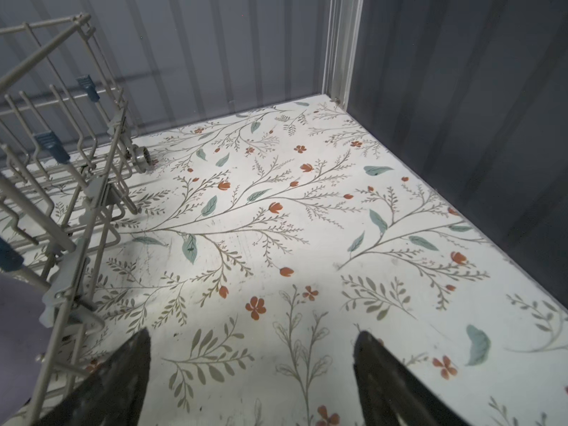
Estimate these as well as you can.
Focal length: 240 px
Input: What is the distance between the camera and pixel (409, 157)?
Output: ~360 mm
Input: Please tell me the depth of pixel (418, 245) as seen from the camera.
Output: ~233 mm
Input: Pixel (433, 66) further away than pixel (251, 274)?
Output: yes
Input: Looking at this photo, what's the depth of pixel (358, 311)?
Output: ~193 mm
